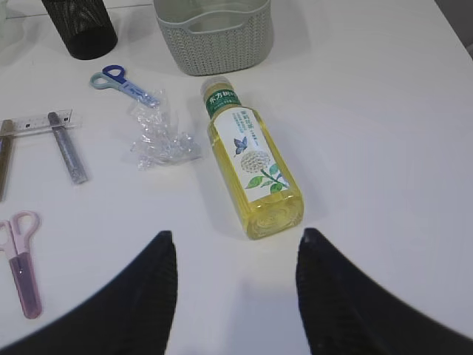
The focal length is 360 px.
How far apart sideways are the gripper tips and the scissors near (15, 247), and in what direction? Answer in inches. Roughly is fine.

left 9

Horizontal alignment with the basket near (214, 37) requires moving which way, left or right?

left

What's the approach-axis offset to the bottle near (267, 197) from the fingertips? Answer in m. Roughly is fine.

0.18

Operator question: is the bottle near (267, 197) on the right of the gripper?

yes

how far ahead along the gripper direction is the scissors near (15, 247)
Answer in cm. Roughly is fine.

22

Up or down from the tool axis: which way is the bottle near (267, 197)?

down

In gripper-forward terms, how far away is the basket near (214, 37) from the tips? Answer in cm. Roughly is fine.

38

